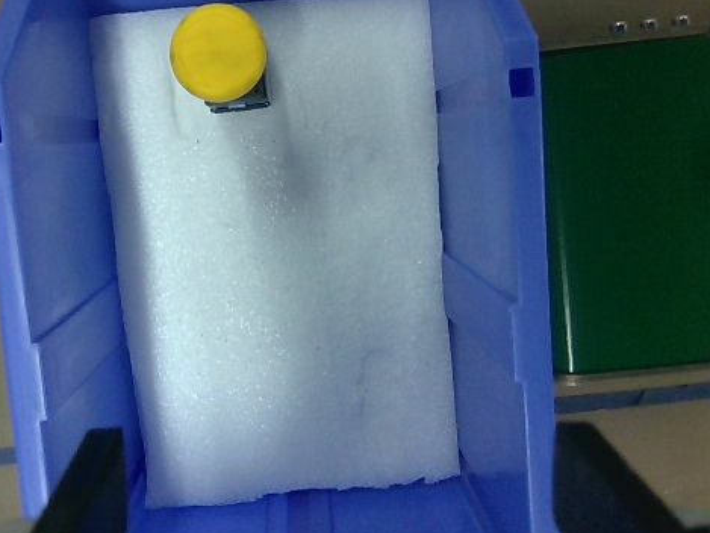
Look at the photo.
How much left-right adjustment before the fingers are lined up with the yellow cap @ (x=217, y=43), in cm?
3.8 centimeters to the left to line up with the yellow cap @ (x=217, y=43).

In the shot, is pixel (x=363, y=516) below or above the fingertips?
Pixel (x=363, y=516) appears below the fingertips in the shot.

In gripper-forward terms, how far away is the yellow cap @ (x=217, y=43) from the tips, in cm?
12.5 centimeters in the pointing direction.

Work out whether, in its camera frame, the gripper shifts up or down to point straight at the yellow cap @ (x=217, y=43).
Up, as the camera sees it.

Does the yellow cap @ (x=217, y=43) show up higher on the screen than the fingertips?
Yes.

